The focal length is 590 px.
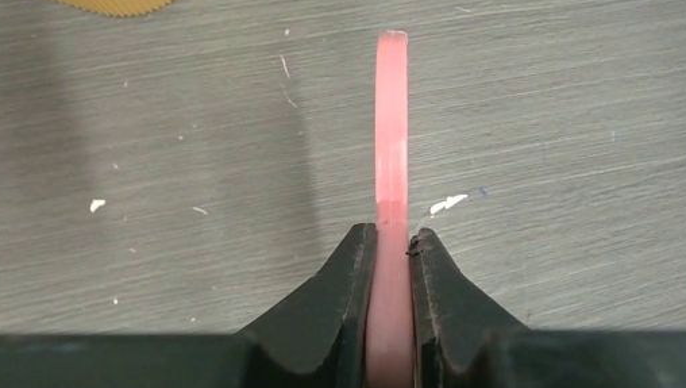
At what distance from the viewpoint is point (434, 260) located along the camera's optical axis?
116mm

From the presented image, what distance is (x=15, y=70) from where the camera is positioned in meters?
0.398

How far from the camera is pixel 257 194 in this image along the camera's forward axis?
0.403 metres

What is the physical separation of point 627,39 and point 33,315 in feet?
1.516

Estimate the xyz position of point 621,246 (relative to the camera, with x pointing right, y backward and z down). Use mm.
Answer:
(209, -420, 40)

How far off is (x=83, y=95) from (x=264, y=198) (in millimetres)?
136

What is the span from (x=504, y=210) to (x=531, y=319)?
80 mm

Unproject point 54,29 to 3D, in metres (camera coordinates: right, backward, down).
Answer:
(-0.190, -0.402, -0.110)

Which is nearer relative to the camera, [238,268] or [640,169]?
[238,268]

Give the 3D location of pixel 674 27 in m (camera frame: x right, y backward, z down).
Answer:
(0.267, -0.439, -0.134)

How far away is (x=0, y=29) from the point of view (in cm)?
39.9

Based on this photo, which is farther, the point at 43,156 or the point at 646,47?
the point at 646,47

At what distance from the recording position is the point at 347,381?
0.270ft

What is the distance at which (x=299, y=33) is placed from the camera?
41.4 centimetres

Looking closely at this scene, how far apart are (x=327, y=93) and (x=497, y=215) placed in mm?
149

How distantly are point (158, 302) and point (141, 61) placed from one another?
16.0 cm

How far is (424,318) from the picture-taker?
0.092 meters

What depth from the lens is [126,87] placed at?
40.2cm

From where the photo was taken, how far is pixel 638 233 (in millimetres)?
422

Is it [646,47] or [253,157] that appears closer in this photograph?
[253,157]
